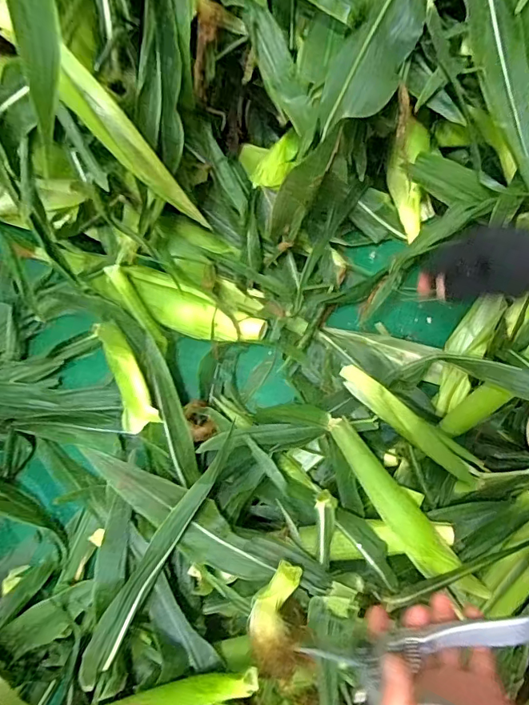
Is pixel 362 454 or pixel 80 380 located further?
pixel 80 380

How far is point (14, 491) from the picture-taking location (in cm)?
56.2

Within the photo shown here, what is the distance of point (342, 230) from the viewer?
60.1cm

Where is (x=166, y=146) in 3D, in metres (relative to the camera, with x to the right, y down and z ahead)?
(-0.083, -0.185, 0.475)

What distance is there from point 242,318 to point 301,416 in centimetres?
15.1

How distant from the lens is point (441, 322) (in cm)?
55.0

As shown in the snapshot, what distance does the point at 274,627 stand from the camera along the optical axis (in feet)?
1.170

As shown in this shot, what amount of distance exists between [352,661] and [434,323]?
1.271 feet

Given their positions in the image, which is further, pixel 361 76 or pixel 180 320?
pixel 180 320

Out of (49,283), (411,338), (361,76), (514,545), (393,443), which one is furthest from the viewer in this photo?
(49,283)

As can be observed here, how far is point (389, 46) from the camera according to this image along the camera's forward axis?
0.454m

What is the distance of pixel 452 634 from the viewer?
0.973ft

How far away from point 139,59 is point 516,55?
36.0 centimetres

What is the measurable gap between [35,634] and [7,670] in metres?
0.043

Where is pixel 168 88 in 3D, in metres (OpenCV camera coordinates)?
(-0.079, -0.232, 0.465)

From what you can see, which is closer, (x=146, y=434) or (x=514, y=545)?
(x=514, y=545)

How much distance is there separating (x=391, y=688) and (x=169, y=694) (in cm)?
22.6

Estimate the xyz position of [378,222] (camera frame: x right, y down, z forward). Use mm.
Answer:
(148, -157, 580)

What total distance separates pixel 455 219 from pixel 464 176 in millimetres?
55

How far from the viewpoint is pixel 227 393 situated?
1.849ft

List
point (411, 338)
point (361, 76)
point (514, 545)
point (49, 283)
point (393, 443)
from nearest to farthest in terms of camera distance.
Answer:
1. point (514, 545)
2. point (361, 76)
3. point (393, 443)
4. point (411, 338)
5. point (49, 283)

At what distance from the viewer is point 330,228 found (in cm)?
56.6

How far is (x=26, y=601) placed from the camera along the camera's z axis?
51.1cm
